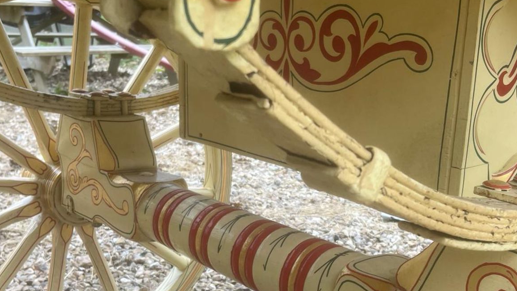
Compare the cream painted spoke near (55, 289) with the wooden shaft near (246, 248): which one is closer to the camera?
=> the wooden shaft
